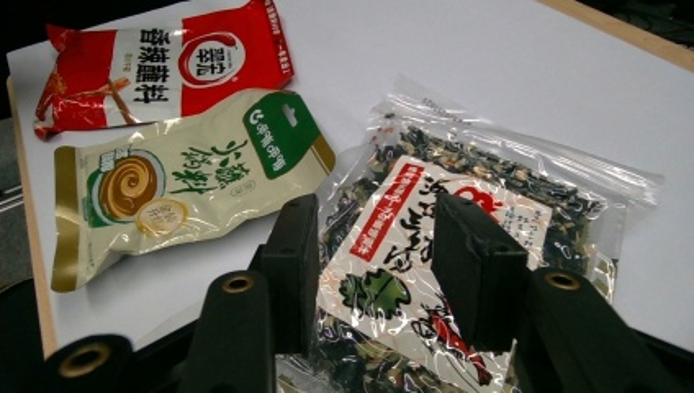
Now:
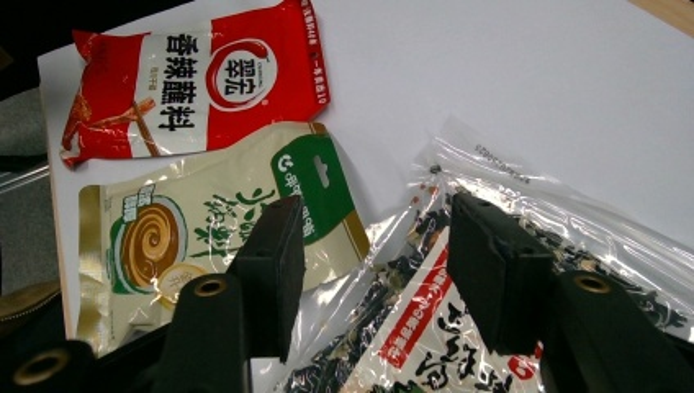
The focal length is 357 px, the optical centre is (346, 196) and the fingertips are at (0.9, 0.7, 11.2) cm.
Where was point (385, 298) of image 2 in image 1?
[352, 210]
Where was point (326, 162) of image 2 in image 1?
[294, 107]
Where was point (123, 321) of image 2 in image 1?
[102, 248]
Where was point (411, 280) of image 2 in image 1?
[374, 194]
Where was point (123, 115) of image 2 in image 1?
[98, 90]
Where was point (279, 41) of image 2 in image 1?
[245, 33]
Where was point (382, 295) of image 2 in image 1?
[349, 208]
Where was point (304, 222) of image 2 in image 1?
[275, 159]
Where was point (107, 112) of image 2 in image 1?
[82, 87]
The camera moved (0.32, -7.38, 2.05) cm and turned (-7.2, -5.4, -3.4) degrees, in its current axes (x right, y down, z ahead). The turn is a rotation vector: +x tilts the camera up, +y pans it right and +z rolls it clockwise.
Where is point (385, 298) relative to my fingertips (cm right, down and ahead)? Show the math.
In image 1: (352, 210)
Lens distortion: small
With the camera's turn undone = (352, 210) rotated by (7.2, 5.4, 3.4) degrees = (386, 166)
Shift in y = 166 - 298 = -132 px
Pixels from centre = 166 - 196 = -30 px
Depth = (focal length · move down - pixels from centre · move ahead) / shift = (357 · (-7.38) - (-30) · 2.05) / (-132) = (-2634.66 - (-61.5)) / (-132) = -2573.16 / (-132) = 19.5 cm
Right of the camera = (x - centre x) · depth / focal length = (385 - 346) · 19.5 / 357 = 2.1 cm
Down from the camera = (y - centre y) · depth / focal length = (298 - 196) · 19.5 / 357 = 5.6 cm
From the fingertips = (right, down, depth) - fingertips = (2.1, 5.6, 19.5) - (0.9, 0.7, 11.2) = (1.2, 4.9, 8.3) cm
Between the fingers? no
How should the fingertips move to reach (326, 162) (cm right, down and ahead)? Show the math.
In image 1: (294, 107)
Lens distortion: small
With the camera's turn undone = (294, 107) rotated by (7.2, 5.4, 3.4) degrees = (333, 56)
Shift in y = 56 - 162 = -106 px
Pixels from centre = 56 - 196 = -140 px
Depth = (focal length · move down - pixels from centre · move ahead) / shift = (357 · (-7.38) - (-140) · 2.05) / (-106) = (-2634.66 - (-287)) / (-106) = -2347.66 / (-106) = 22.1 cm
Right of the camera = (x - centre x) · depth / focal length = (326 - 346) · 22.1 / 357 = -1.2 cm
Down from the camera = (y - centre y) · depth / focal length = (162 - 196) · 22.1 / 357 = -2.1 cm
From the fingertips = (right, down, depth) - fingertips = (-1.2, -2.1, 22.1) - (0.9, 0.7, 11.2) = (-2.1, -2.8, 10.9) cm
Between the fingers? no
